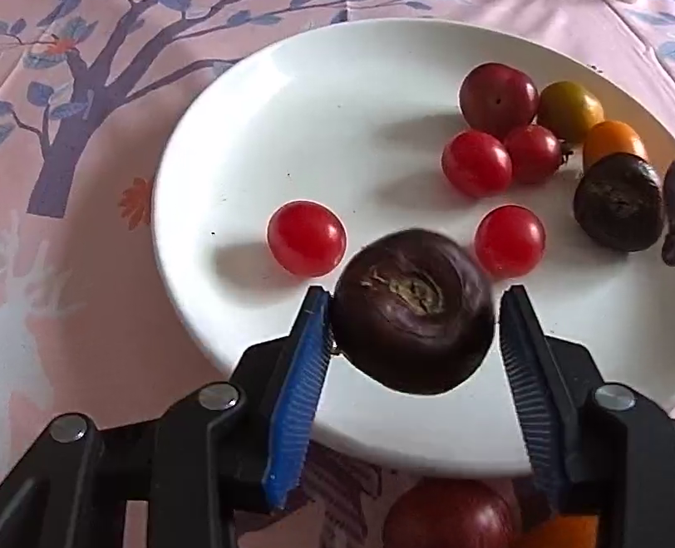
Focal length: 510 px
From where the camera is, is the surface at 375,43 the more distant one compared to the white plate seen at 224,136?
yes
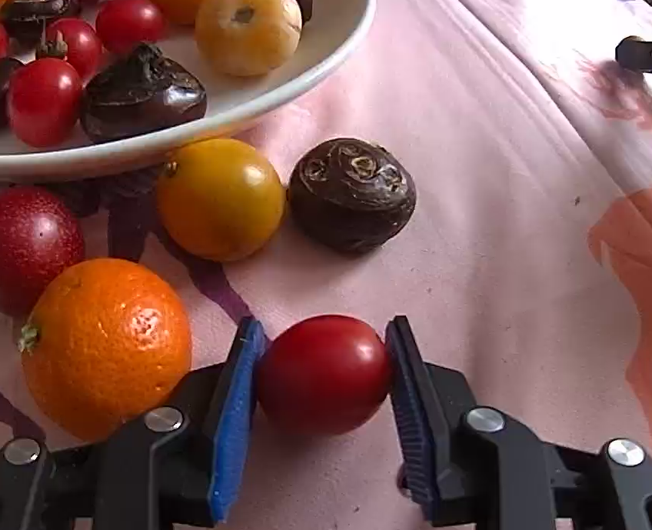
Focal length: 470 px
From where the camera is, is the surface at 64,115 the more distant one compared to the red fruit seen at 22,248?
yes
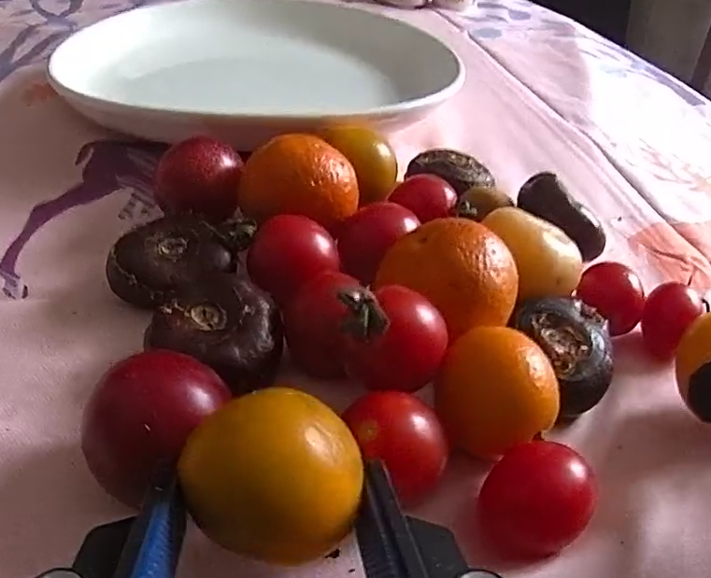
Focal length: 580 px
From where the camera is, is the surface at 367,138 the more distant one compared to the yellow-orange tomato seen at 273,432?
yes
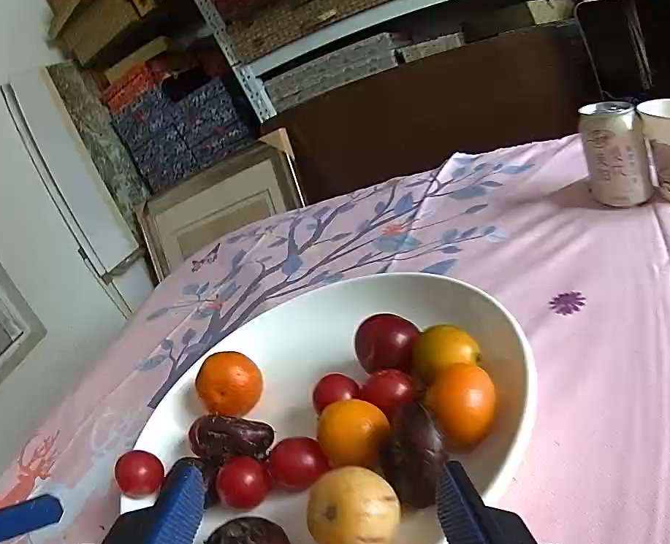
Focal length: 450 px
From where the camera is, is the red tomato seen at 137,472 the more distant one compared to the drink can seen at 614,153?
no
